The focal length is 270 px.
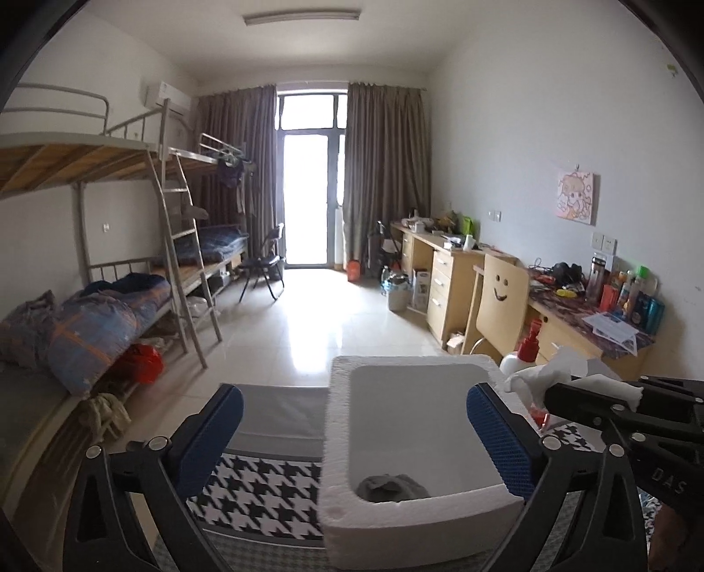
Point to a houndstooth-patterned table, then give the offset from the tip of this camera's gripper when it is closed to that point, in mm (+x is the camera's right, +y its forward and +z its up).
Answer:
(264, 493), offset (-109, 129, -193)

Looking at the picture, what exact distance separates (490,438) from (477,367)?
18.8 cm

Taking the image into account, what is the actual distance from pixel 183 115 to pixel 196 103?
44.7 centimetres

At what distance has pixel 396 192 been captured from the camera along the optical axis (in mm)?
3401

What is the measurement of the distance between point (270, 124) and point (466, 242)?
2932 millimetres

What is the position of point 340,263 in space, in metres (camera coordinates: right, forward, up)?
(-0.197, 3.839, 0.609)

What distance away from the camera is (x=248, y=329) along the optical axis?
2145mm

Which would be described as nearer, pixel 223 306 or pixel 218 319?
pixel 218 319

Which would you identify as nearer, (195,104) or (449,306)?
(449,306)

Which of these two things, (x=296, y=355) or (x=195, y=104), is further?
(x=195, y=104)

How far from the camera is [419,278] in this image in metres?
2.484

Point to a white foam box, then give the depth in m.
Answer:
(339, 445), 0.169 m

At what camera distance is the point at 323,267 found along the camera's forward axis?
3.878 m

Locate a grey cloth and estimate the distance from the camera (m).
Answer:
[390, 487], 0.213 m

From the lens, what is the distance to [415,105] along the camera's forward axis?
292.4 centimetres

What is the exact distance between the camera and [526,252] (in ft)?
5.314

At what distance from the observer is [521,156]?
1495mm

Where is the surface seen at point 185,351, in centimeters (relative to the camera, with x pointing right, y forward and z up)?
(-125.5, 172.6, -33.4)

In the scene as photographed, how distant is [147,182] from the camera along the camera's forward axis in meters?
2.120

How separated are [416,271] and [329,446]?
2.508m
